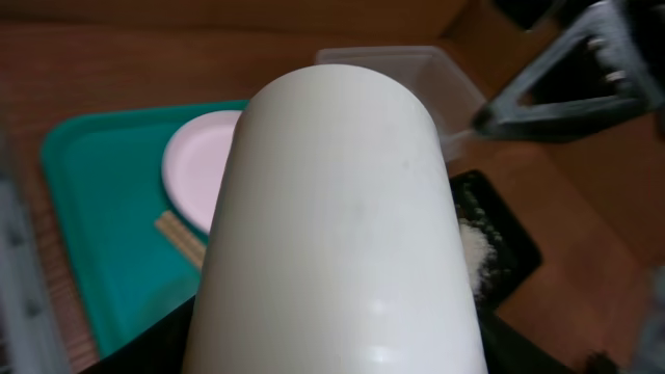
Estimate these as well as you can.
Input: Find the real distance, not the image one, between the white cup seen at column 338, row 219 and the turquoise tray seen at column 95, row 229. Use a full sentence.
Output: The distance from the white cup seen at column 338, row 219 to the turquoise tray seen at column 95, row 229 is 32.9 centimeters.
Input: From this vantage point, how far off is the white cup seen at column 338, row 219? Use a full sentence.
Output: In camera coordinates, the white cup seen at column 338, row 219 has a depth of 6.8 centimeters.
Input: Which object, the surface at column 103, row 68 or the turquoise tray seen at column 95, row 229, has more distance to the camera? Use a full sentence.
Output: Between the turquoise tray seen at column 95, row 229 and the surface at column 103, row 68, the one that lies farther from the camera is the surface at column 103, row 68.
